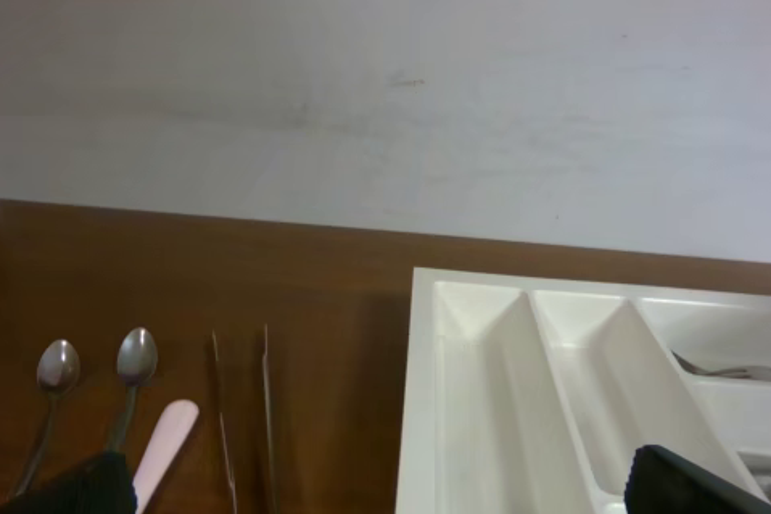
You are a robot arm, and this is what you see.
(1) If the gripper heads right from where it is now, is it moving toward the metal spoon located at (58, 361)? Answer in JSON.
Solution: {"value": false}
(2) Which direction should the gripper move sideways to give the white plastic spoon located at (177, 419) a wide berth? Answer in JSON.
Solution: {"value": "right"}
